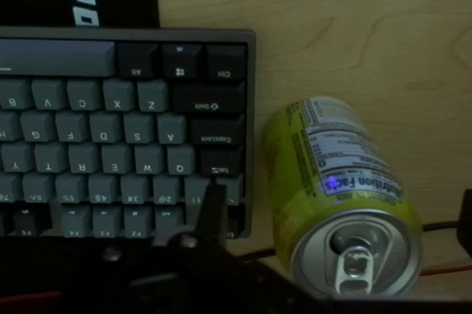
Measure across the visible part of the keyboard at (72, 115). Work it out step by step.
Physical size ~ 13.0 cm
Endpoints: (70, 237), (74, 28)
Size in pixels = sqrt((74 - 70)**2 + (237 - 28)**2) = 209 px
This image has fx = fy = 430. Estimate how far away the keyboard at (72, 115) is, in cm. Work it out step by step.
Distance from the camera = focal length * physical size / size in pixels = 430 * 13.0 / 209 = 26.7 cm
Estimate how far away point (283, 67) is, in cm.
27.1
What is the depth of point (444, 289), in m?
0.35
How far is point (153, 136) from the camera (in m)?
0.26
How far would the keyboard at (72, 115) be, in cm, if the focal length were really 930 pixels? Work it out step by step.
Distance from the camera = focal length * physical size / size in pixels = 930 * 13.0 / 209 = 57.8 cm
